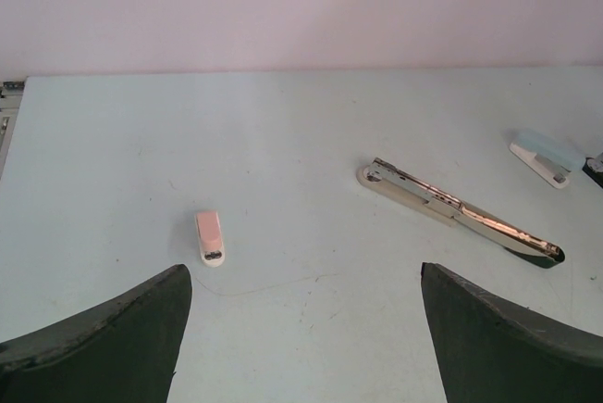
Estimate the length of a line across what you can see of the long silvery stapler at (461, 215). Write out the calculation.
True size ≈ 28.3 cm
Edges: (361, 167), (558, 263)
Size in pixels = √((558 - 361)² + (263 - 167)²) = 219 px
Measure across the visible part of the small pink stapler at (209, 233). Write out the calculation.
True size ≈ 6.3 cm
Edges: (206, 212), (214, 266)
Size in pixels = √((214 - 206)² + (266 - 212)²) = 55 px
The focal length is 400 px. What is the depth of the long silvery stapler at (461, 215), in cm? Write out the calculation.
Depth = focal length × true size / size in pixels = 400 × 28.3 / 219 = 51.7 cm
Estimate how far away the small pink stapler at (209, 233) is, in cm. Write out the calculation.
Depth = focal length × true size / size in pixels = 400 × 6.3 / 55 = 45.8 cm
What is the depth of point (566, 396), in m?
0.07
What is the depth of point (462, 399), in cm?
11.0
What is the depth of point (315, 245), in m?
0.50
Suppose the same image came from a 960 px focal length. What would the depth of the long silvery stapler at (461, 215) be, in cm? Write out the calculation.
Depth = focal length × true size / size in pixels = 960 × 28.3 / 219 = 124.1 cm
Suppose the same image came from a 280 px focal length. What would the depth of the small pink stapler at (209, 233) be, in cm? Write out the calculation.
Depth = focal length × true size / size in pixels = 280 × 6.3 / 55 = 32.1 cm
